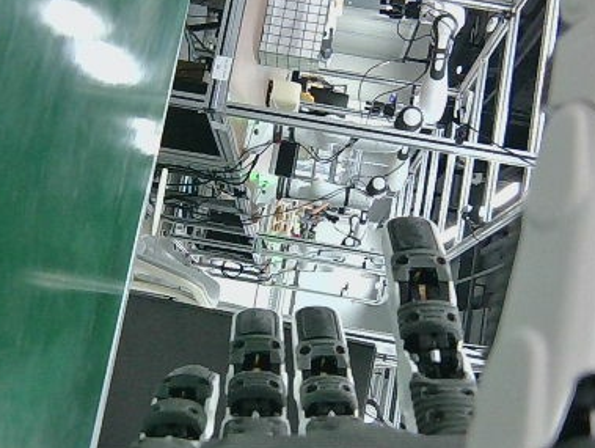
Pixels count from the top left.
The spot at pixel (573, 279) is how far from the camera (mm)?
Roughly 149 millimeters
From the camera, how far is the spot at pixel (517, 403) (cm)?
Roughly 14.7 centimeters
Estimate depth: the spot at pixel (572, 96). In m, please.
Roughly 0.164 meters
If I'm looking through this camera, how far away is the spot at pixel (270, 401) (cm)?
Roughly 24.8 centimeters
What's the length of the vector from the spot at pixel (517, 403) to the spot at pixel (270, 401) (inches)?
Roughly 4.6 inches
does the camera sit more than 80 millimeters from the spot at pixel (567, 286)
Yes
